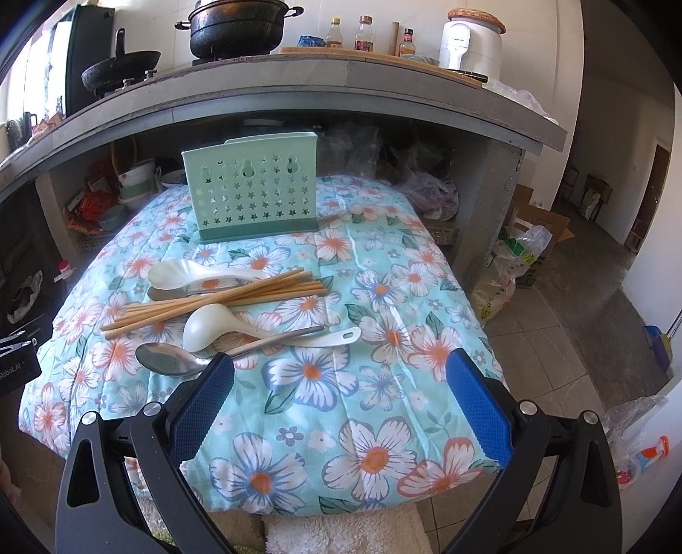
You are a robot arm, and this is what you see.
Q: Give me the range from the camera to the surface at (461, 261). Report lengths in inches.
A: Maybe 29.2 inches.
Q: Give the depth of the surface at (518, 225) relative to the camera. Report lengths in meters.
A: Somewhere near 0.759 meters.
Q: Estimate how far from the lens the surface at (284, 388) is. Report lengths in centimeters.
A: Depth: 19.4 centimeters.
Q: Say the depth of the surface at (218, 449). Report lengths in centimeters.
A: About 14.2 centimeters from the camera.
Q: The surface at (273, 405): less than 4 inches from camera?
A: no
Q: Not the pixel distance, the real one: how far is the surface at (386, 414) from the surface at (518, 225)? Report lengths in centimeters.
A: Around 89.0 centimeters.
